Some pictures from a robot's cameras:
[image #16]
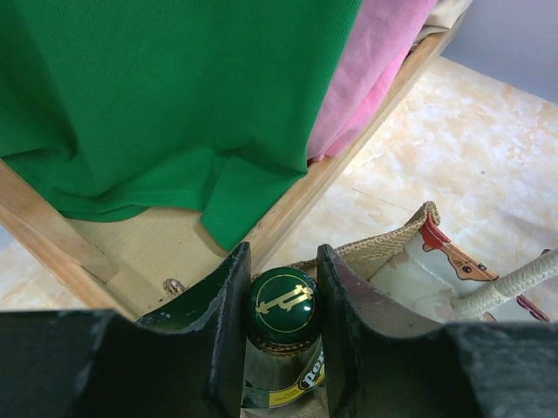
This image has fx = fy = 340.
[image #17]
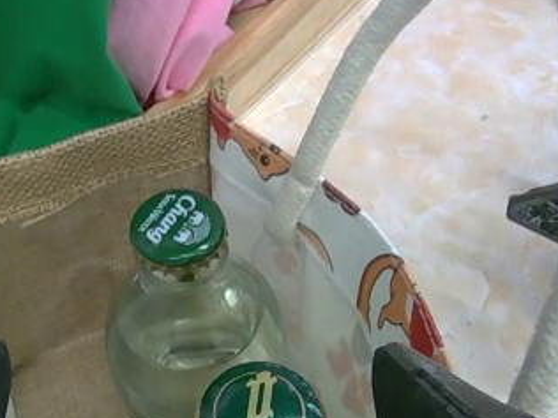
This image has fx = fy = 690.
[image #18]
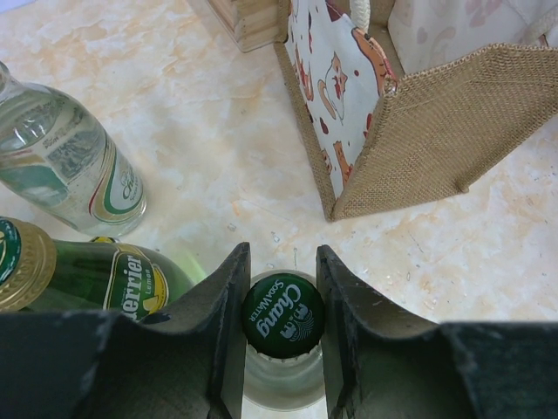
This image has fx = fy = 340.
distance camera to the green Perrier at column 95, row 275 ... 133mm.
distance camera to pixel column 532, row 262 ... 290mm.
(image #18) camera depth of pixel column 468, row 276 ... 283mm.
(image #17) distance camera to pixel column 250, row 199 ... 255mm.
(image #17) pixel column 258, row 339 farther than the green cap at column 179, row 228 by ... 33mm.
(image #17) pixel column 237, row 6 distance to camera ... 477mm.
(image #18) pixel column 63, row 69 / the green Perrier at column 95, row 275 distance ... 320mm.
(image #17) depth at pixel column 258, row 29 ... 432mm.
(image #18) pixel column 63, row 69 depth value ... 352mm.
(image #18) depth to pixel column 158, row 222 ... 293mm.
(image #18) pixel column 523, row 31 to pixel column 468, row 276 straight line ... 183mm.
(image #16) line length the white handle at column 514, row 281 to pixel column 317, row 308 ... 99mm.
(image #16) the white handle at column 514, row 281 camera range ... 149mm.
